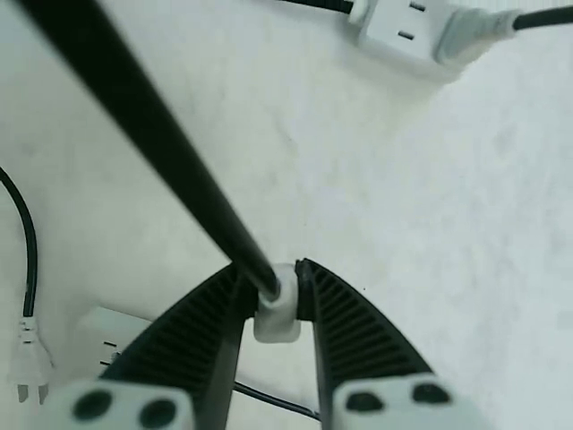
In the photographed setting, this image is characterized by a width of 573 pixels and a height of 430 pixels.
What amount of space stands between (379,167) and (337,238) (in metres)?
0.043

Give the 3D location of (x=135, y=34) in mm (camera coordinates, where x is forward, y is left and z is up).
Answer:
(195, 77, 87)

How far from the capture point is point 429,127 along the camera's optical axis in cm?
19.9

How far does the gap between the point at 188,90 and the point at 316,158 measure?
0.071m

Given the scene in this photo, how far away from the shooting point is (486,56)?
0.191 m

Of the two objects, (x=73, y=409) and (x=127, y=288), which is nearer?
(x=73, y=409)

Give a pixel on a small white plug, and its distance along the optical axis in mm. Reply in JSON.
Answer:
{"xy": [276, 317], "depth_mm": 121}

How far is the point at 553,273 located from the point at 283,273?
16.5cm

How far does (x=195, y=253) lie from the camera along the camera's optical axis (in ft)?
0.714

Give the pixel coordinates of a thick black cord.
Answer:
(153, 134)

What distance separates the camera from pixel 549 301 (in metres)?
0.216

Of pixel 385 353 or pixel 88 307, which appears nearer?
pixel 385 353

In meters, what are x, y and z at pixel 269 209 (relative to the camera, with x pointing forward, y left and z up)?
(0.211, 0.014, 0.003)

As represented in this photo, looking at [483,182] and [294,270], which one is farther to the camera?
[483,182]

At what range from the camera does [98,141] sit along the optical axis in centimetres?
20.6

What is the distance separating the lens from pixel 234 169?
20.7 centimetres

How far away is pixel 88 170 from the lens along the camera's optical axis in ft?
0.687

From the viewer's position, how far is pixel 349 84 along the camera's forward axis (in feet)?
0.644

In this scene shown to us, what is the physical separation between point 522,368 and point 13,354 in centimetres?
28.8
